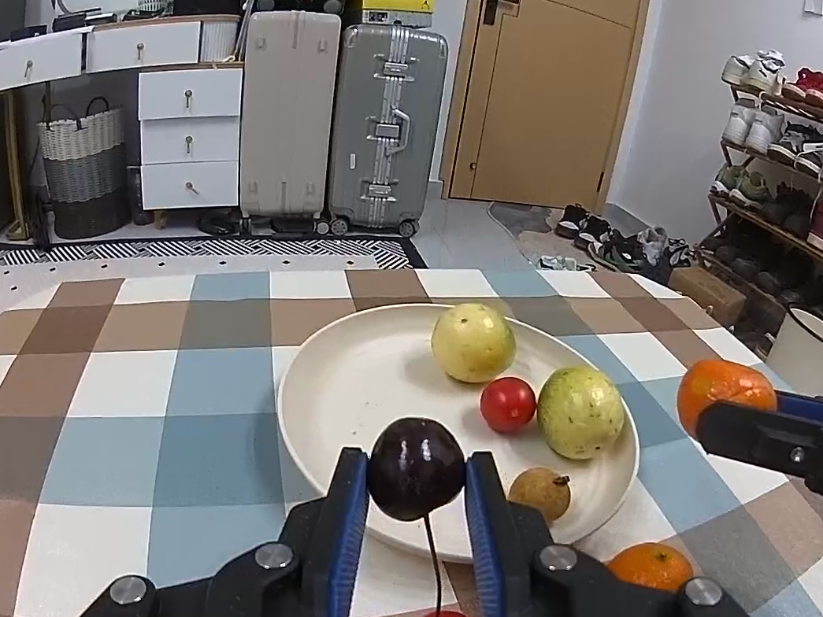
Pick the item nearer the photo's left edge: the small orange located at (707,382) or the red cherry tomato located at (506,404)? the red cherry tomato
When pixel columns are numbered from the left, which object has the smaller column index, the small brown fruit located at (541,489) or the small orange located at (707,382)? the small brown fruit
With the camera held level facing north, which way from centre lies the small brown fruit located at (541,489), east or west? east
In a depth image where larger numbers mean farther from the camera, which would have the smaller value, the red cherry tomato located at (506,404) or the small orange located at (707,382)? the small orange
